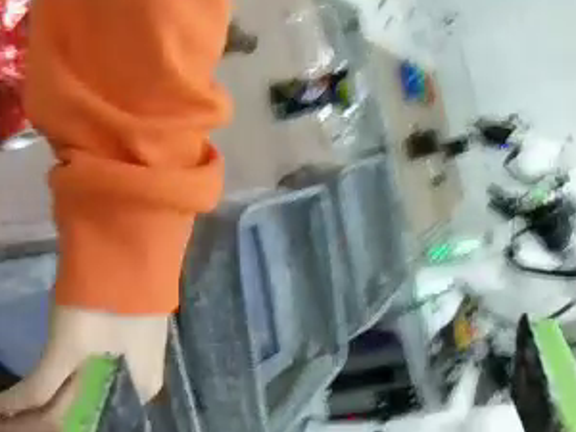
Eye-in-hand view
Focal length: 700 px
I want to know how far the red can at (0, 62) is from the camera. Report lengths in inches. Approx. 18.5in
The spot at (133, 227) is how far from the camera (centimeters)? Approx. 35.9cm
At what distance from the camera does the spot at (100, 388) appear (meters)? Approx. 0.122m
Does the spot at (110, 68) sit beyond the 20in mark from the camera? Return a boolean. False
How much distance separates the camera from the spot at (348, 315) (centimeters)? Approx. 94.1cm
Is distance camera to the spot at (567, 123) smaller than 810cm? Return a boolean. True
